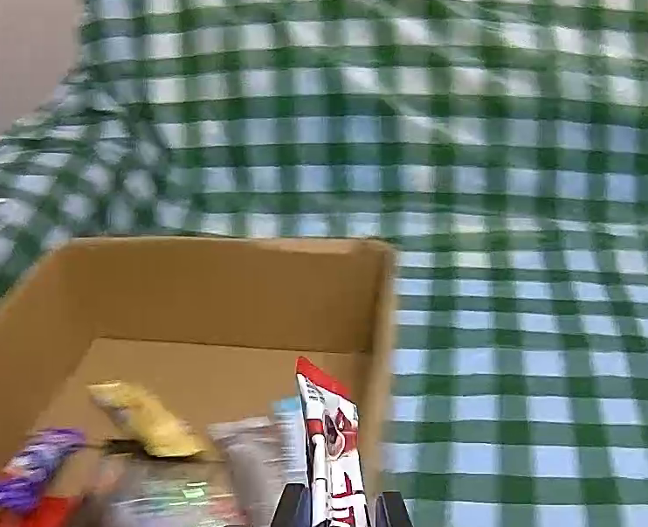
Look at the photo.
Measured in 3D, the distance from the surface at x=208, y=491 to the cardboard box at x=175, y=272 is 20.2 cm.
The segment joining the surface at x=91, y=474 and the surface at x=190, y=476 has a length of 8.6 cm.
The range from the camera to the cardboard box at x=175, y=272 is 52.8 cm.
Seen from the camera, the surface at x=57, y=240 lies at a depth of 60.7 cm.
